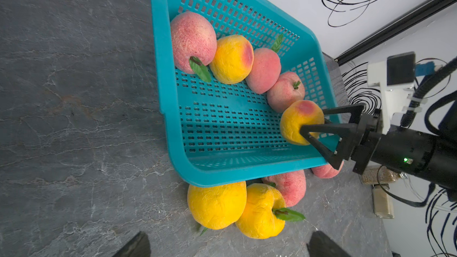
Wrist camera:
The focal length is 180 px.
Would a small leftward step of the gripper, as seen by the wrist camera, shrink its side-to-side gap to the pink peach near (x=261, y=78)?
No
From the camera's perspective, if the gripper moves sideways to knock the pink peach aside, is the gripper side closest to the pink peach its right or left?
Right
